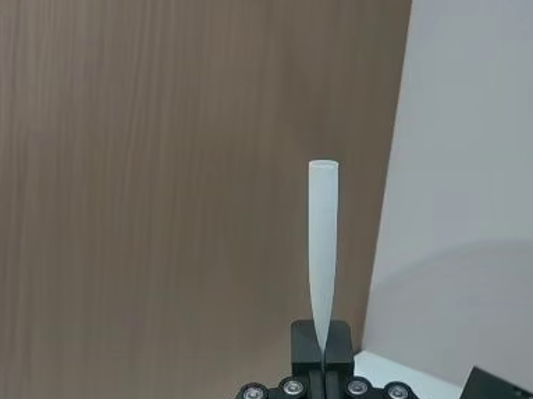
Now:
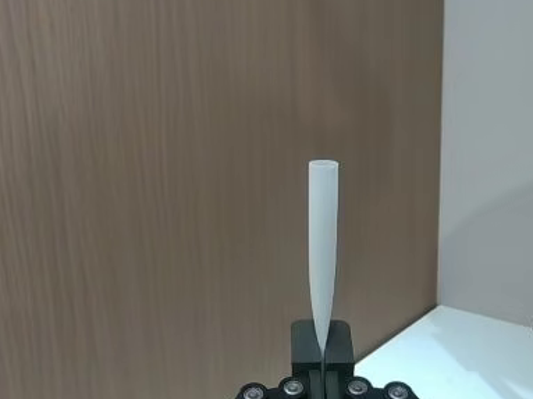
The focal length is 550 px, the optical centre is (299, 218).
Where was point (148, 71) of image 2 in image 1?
[123, 104]
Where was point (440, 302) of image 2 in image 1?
[365, 347]
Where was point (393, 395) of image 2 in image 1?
on the gripper
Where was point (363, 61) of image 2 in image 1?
[324, 116]
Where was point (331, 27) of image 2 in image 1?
[299, 81]
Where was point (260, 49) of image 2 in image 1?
[231, 94]
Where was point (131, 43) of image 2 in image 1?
[111, 76]
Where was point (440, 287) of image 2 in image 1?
[367, 333]
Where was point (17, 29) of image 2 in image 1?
[4, 50]
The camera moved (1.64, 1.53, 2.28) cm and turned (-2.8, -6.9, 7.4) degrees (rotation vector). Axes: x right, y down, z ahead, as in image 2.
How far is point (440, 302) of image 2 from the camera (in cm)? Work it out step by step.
Same point in image 1: (365, 347)
Lens distortion: small
Corrected for the turn = (365, 347) rotated by (2.8, 6.9, -7.4) degrees = (447, 308)
Parallax in x = 447 - 440 = 7 px, too small to triangulate
Depth by eye: about 85.3 cm
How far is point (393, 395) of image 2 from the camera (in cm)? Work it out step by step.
Same point in image 1: it moves with the camera, so can't triangulate
Depth by eye: about 15.6 cm
